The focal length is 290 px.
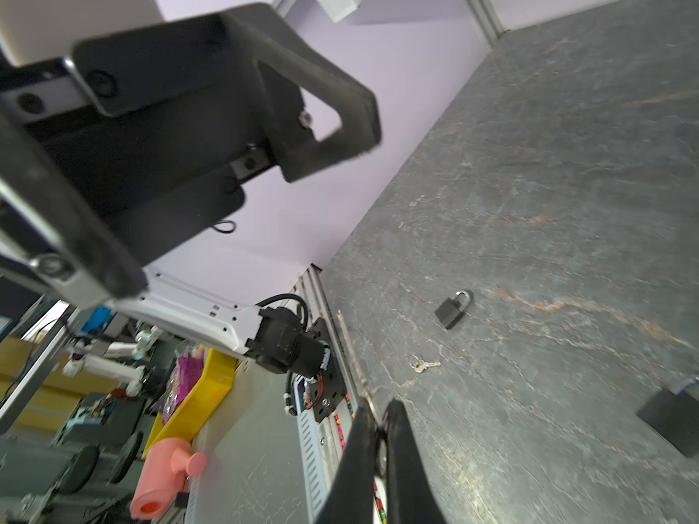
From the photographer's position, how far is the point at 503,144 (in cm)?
46.4

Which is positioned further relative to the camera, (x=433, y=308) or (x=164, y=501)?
(x=164, y=501)

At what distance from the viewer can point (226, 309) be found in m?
0.459

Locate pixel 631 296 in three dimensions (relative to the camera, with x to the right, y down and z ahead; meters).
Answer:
(0.253, 0.029, 0.242)

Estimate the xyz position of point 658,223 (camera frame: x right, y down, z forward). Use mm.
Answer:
(292, -34, 249)

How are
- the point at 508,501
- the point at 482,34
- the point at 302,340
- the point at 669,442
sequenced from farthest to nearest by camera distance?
the point at 482,34 > the point at 302,340 > the point at 508,501 > the point at 669,442

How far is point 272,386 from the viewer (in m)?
0.666

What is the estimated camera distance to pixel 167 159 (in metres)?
0.126

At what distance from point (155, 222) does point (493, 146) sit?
1.689 feet

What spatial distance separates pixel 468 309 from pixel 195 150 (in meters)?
0.341

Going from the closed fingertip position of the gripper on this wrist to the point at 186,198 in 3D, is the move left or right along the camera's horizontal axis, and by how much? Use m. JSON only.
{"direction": "left", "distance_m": 0.075}

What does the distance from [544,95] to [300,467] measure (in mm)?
678

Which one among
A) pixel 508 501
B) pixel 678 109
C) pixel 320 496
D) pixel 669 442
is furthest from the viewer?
pixel 320 496

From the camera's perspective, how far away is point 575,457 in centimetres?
22.7

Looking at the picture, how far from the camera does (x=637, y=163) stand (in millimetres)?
286

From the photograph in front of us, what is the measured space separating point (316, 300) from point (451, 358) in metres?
0.412

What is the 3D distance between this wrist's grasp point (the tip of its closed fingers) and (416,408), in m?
0.304

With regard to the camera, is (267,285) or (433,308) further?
(267,285)

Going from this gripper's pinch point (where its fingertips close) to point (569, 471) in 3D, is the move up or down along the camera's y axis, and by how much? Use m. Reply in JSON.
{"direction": "down", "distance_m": 0.111}

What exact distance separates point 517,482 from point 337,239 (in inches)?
25.16

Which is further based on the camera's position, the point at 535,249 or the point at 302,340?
the point at 302,340

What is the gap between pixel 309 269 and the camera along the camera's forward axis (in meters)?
0.822

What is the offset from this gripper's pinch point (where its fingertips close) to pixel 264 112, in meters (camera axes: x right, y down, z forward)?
(-0.045, -0.109, 0.036)

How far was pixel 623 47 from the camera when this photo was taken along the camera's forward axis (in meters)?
0.368

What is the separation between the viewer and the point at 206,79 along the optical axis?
0.395 ft

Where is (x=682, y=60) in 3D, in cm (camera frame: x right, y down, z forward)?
(38.7, -22.0, 29.8)

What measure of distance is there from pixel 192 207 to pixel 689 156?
0.421 m
